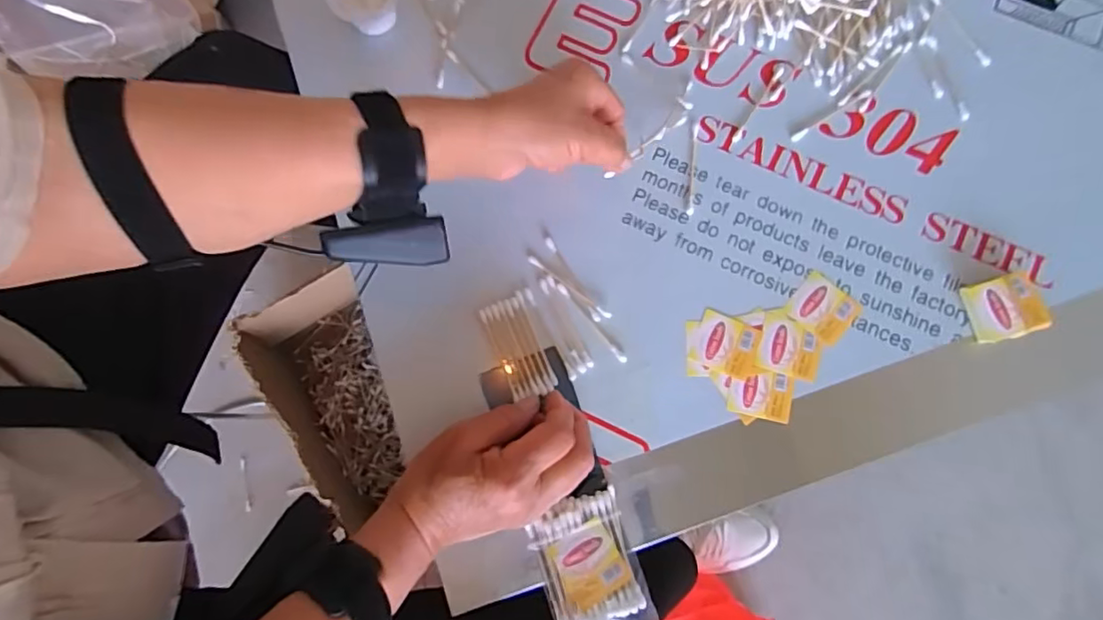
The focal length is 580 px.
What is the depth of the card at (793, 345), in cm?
41.2
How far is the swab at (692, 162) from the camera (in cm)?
44.0
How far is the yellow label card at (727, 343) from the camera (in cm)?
41.3
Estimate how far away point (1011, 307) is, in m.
0.397
